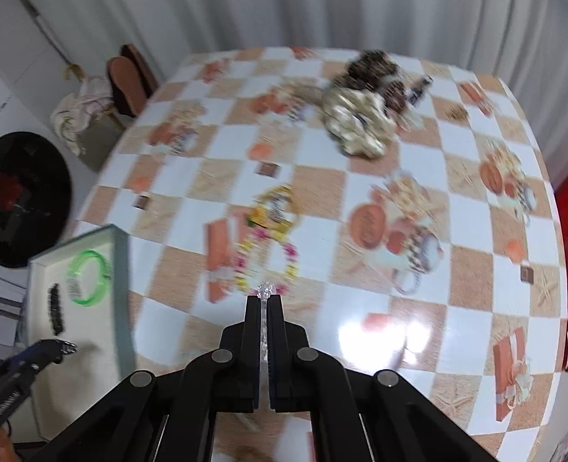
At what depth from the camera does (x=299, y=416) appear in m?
0.20

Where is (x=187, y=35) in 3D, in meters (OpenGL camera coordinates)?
(-0.287, 0.630, -0.616)

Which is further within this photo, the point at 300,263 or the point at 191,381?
the point at 300,263

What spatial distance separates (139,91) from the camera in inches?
27.08

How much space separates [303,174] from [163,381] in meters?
0.27

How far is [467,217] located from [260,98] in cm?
34.4

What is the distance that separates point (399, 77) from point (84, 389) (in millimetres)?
618

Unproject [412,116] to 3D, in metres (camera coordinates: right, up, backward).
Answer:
(0.192, 0.167, -0.323)

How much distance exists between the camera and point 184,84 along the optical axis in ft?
1.44

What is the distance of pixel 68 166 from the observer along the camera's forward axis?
0.76 meters

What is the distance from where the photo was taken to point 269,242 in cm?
27.4

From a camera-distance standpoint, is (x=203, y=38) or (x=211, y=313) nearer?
(x=211, y=313)

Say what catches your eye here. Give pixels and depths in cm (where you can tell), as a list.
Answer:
- pink-yellow bead bracelet (268, 259)
- clear crystal chain (267, 289)
- checkered table (356, 318): 22.9 cm

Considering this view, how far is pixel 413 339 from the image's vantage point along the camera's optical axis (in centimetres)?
21.1

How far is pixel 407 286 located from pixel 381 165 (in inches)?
5.74

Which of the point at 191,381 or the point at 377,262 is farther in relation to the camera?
the point at 377,262

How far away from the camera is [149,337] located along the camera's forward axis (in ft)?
0.80

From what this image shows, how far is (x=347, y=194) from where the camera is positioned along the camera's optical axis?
0.935 feet
